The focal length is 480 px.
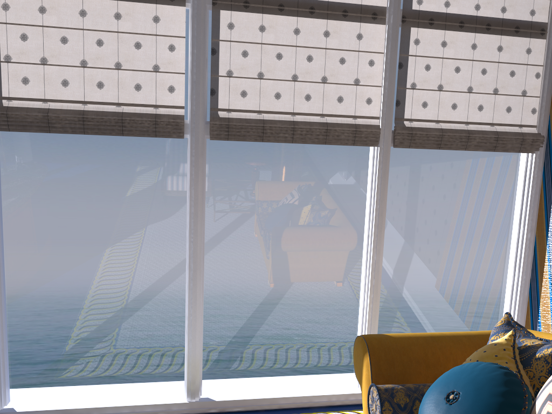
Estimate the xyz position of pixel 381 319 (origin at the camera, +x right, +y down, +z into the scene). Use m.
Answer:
(5.30, 5.98, 26.66)

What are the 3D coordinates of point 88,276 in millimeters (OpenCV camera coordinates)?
(-9444, 3093, 22855)

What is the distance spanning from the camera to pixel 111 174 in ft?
78.8

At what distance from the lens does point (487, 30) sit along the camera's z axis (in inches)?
154

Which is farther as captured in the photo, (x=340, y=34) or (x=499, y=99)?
(x=499, y=99)

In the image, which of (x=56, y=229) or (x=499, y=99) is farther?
(x=56, y=229)

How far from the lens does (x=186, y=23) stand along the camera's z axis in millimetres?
27897

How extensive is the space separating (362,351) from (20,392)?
434cm

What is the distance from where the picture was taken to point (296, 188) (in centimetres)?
2660

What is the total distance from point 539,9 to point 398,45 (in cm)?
2678

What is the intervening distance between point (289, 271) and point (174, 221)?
6.63m

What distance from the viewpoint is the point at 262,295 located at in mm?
25569

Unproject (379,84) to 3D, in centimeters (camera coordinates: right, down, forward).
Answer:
(74, -102, 383)

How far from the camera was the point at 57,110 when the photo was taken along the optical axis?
3.41 metres

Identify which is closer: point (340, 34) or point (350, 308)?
point (340, 34)

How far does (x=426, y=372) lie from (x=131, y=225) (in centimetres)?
2305

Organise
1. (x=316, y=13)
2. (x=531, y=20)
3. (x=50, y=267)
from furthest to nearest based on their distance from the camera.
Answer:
(x=50, y=267)
(x=531, y=20)
(x=316, y=13)

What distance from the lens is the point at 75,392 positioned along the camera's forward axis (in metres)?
5.67

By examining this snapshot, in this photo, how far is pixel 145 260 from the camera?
23.9 meters

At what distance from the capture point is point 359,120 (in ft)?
12.6

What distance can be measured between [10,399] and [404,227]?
2408 centimetres

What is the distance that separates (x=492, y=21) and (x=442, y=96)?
28.6 inches

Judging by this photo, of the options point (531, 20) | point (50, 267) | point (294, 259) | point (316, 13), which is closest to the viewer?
point (316, 13)
